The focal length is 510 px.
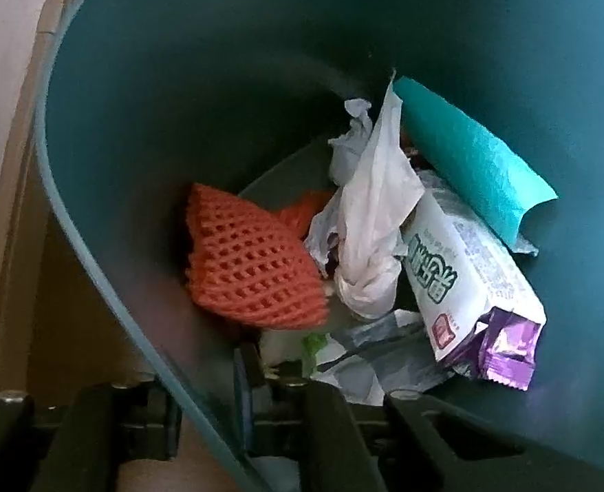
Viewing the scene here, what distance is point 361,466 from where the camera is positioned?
71 millimetres

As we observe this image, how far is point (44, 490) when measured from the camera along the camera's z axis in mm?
57

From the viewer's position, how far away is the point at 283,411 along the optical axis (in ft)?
0.328

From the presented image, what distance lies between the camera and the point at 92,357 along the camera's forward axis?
393 millimetres

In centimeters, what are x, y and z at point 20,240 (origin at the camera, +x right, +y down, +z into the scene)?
(-21.9, -0.4, 36.1)

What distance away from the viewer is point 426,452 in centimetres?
7.3

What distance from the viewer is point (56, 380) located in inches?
15.19

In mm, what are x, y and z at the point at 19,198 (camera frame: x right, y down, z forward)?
(-215, -36, 352)

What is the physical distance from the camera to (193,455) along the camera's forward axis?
15.20 inches

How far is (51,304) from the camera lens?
0.392 m

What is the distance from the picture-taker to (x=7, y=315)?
352mm
